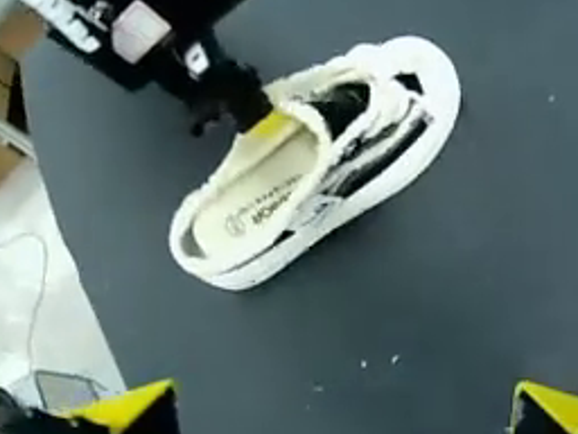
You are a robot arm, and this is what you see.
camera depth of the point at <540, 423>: 3.4 inches
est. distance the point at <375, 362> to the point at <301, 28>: 13.7 inches
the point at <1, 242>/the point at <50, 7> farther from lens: the point at <1, 242>
